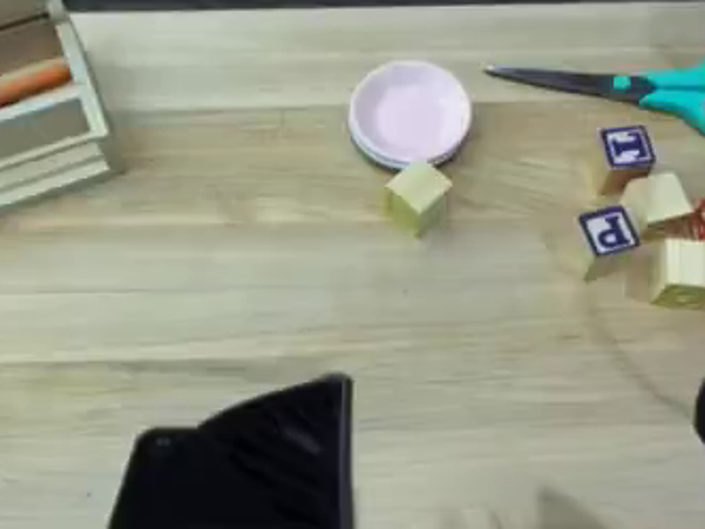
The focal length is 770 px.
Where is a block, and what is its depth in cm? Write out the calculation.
Pixel: (417, 190)
Opposite edges: (398, 222), (439, 171)
Size in the image = √((439 - 398)² + (222 - 171)²) = 65 px
Actual size ≈ 4.0 cm
Distance = focal length · actual size / size in the image = 770 · 4.0 / 65 = 47.4 cm
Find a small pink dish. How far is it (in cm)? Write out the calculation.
Pixel: (408, 103)
Opposite edges: (351, 113), (470, 113)
Size in the image = 470 - 351 = 119 px
Actual size ≈ 7.9 cm
Distance = focal length · actual size / size in the image = 770 · 7.9 / 119 = 51.1 cm
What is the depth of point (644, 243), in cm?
48.7
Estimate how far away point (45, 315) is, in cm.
47.9
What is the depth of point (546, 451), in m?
0.44
